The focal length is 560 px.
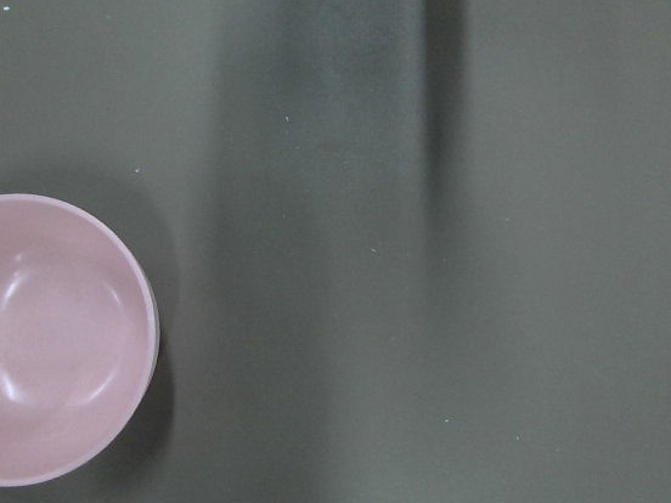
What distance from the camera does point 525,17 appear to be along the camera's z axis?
1.087 feet

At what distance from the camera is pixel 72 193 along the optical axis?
322 millimetres

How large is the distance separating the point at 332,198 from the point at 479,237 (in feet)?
0.282

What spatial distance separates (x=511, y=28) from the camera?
0.331m

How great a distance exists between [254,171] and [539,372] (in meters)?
0.195

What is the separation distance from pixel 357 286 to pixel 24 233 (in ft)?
0.579

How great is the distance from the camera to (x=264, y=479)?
30.3 centimetres

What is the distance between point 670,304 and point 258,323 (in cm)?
23.0

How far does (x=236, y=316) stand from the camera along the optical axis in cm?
31.4

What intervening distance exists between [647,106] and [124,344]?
0.324 meters

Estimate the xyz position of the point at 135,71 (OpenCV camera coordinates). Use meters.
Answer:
(-0.116, -0.105, 0.329)

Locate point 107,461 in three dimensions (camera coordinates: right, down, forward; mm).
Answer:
(-125, 115, 305)

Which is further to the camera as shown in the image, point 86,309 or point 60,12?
point 60,12

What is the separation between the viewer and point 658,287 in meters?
0.314

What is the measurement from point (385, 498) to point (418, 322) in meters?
0.097

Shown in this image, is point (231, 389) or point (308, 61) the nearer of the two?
point (231, 389)

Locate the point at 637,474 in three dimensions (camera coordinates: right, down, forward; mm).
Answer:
(164, 121, 303)

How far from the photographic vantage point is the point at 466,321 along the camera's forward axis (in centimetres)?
31.2

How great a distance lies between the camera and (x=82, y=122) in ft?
1.070

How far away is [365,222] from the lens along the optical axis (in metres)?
0.319
